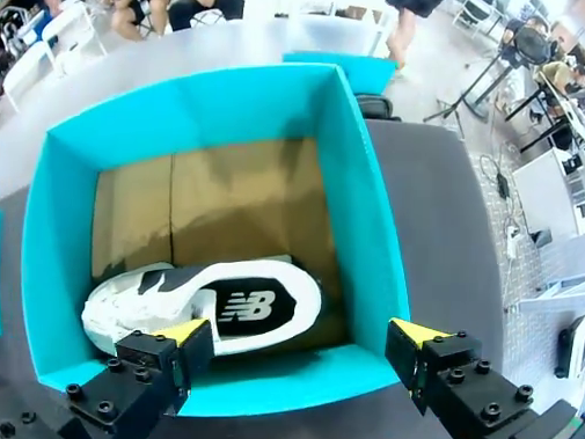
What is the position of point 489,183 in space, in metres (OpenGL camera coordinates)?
(1.430, 0.289, -1.342)

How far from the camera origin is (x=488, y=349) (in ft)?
0.916

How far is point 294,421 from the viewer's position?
0.238m

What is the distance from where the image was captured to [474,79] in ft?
5.685

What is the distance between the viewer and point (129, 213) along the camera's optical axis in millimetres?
288

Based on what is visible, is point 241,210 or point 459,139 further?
point 459,139

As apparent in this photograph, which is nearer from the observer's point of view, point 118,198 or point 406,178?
point 118,198

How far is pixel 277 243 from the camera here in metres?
0.299

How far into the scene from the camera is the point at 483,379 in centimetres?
4.5

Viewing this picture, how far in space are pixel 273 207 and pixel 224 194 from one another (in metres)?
0.068

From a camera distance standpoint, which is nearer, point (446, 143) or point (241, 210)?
point (241, 210)

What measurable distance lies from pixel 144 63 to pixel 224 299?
1.858 m

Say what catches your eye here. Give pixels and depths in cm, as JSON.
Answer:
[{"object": "shoe", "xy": [210, 308], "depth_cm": 18.7}]

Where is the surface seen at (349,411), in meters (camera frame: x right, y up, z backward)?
(0.075, -0.257, -0.246)

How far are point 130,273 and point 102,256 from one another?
102 mm

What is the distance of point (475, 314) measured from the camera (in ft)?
0.972

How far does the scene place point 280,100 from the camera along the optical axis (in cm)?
26.1

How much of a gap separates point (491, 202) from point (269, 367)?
5.946 ft
